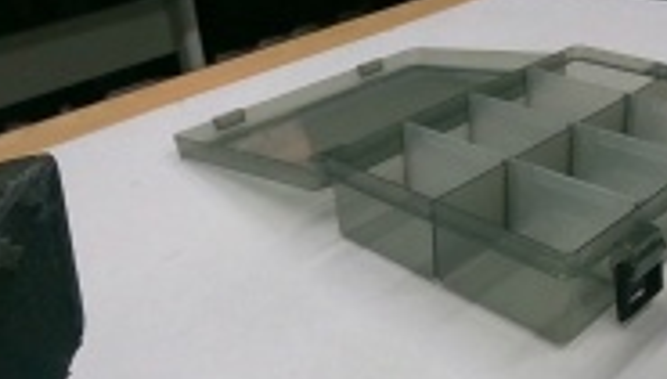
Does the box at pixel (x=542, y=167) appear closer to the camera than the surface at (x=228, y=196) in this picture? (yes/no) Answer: yes
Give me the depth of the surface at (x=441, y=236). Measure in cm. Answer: 30.9 cm
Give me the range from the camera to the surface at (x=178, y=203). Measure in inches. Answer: 16.1 in
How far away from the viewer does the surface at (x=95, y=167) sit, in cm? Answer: 45.7 cm
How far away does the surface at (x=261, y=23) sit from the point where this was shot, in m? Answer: 2.117 m
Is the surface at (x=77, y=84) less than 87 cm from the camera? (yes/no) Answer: no
